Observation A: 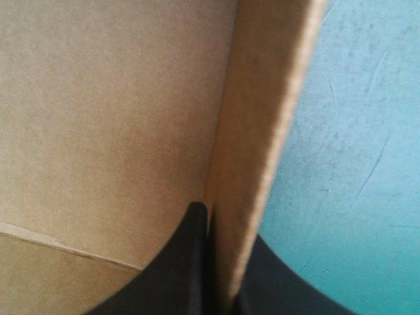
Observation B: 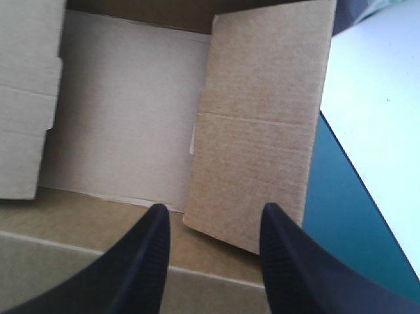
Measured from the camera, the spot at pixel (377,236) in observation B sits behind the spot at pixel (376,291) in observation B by 24 cm.
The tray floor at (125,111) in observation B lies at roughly 32 cm from the camera.
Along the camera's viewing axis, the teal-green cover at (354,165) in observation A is 21 cm out.
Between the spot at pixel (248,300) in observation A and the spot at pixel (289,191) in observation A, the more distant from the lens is the spot at pixel (289,191) in observation A.
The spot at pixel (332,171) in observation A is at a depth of 21 cm.
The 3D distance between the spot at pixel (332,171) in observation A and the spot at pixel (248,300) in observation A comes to 17 cm.
